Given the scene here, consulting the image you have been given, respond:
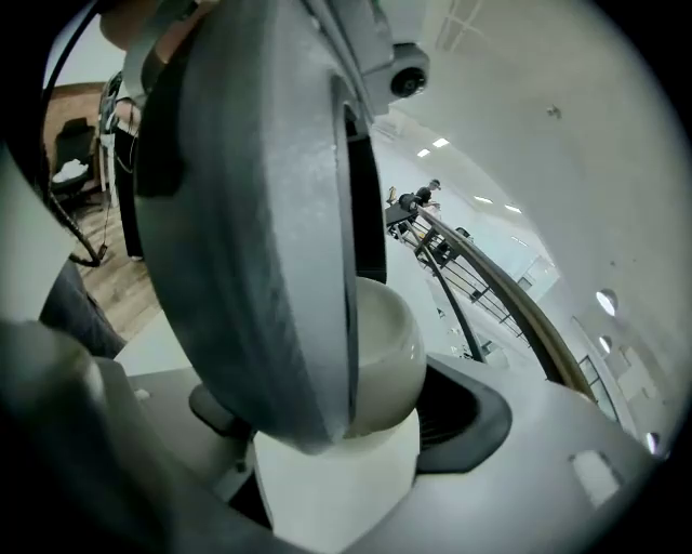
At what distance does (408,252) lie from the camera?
0.901 metres

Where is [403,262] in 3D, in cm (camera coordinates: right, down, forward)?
(27.6, -5.9, 74.5)

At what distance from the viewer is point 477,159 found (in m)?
1.883

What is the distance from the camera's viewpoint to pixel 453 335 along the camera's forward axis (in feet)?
12.897

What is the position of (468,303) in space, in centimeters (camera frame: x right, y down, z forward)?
(276.4, 64.2, 313.0)

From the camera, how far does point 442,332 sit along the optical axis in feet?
1.484

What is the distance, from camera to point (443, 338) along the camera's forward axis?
0.435m

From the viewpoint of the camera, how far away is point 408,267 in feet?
2.350

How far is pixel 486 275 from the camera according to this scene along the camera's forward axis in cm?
51.1

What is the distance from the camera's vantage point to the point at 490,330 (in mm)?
3463

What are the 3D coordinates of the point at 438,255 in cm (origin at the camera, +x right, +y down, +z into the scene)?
(182.7, -37.3, 294.6)

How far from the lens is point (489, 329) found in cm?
343.9

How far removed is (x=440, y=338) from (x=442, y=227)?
81.7 cm
